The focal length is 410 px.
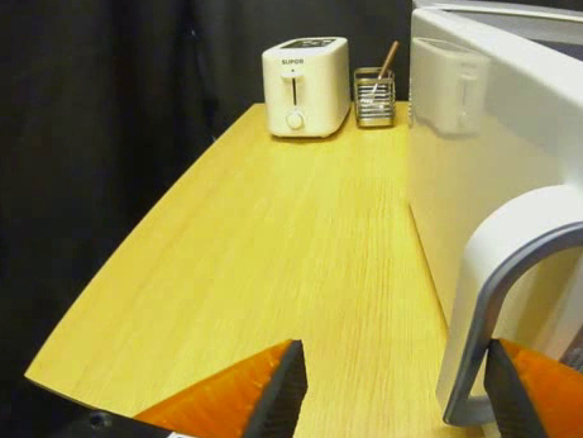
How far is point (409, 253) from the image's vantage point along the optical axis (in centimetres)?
37.2

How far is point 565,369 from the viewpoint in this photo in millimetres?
99

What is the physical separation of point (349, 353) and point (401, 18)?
68.7 centimetres

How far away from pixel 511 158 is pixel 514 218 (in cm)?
5.6

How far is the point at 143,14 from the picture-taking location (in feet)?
2.019

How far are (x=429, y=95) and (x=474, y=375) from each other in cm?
22.7

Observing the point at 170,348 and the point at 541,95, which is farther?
the point at 170,348

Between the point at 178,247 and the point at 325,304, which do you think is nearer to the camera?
the point at 325,304

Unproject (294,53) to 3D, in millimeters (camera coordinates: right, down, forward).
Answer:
(-6, -267, 542)

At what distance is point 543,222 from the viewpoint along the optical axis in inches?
3.85

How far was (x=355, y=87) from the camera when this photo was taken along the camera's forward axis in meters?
0.628

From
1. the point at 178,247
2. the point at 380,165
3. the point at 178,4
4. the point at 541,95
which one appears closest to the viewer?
the point at 541,95

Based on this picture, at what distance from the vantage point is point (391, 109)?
620mm

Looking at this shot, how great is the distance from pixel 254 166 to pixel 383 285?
298 millimetres

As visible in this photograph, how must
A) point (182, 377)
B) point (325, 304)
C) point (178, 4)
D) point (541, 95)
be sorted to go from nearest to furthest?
1. point (541, 95)
2. point (182, 377)
3. point (325, 304)
4. point (178, 4)

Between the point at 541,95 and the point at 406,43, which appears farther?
the point at 406,43

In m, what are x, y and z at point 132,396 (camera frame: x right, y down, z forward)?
(-0.128, 0.151, 0.262)

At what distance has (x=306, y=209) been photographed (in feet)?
1.506

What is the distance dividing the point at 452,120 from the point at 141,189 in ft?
2.015

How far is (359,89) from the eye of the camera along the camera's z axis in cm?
62.5

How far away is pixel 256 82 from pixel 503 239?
802 mm

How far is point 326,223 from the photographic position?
0.430 metres

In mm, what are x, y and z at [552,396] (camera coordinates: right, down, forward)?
(68, 61, 87)
